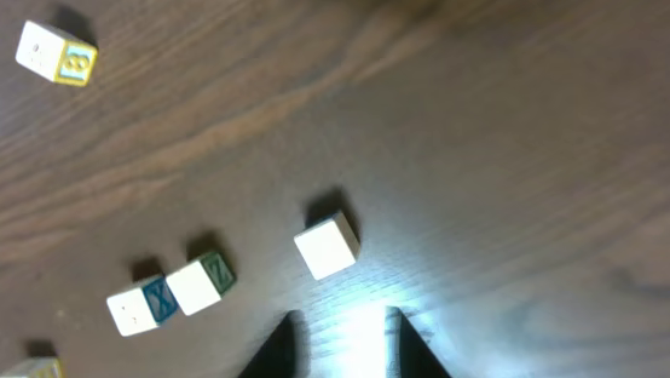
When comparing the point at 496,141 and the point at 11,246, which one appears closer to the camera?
the point at 496,141

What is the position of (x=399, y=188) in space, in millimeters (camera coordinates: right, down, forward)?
(44, 0, 264)

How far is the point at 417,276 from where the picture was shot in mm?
270

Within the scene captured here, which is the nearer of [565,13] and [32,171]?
[565,13]

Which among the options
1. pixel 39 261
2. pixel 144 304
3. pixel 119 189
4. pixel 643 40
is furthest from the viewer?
pixel 39 261

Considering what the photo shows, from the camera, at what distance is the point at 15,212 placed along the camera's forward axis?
31.8 cm

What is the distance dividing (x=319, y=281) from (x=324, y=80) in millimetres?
140

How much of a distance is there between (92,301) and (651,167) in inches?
16.26

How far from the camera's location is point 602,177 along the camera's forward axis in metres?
0.243

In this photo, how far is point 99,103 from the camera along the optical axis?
0.293m

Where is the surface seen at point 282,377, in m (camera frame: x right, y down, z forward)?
(-0.009, 0.031, 0.064)

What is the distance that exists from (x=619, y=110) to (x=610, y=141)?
0.061ft

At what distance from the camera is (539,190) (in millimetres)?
250

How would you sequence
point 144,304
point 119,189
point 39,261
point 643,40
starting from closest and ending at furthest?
point 643,40 < point 144,304 < point 119,189 < point 39,261

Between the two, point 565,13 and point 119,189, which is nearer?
point 565,13

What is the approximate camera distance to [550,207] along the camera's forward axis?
0.822ft

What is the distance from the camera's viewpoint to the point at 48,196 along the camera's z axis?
310mm

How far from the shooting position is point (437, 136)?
256 millimetres

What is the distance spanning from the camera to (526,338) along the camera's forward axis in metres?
0.264

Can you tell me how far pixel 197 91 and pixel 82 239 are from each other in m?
0.153

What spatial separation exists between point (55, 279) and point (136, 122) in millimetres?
151

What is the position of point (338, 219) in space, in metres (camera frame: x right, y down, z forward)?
(0.002, 0.020, 0.252)
